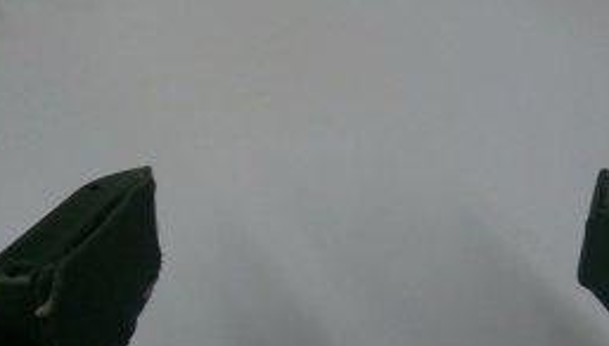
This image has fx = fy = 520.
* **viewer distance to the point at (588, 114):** 22 cm.
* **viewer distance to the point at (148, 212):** 9 cm.
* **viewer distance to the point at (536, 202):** 19 cm.
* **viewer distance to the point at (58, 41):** 28 cm.
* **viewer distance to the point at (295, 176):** 21 cm.
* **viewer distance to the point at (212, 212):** 20 cm.
